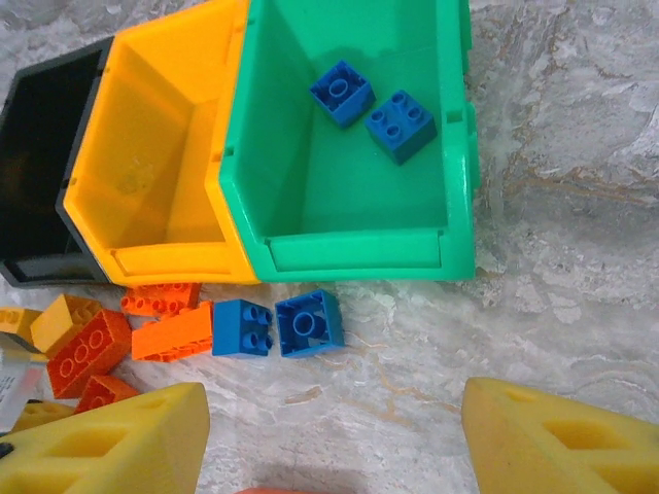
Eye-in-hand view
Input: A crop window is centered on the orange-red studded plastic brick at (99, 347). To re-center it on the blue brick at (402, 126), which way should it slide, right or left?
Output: Right
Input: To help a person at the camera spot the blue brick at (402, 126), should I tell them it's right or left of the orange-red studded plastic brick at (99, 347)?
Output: Right
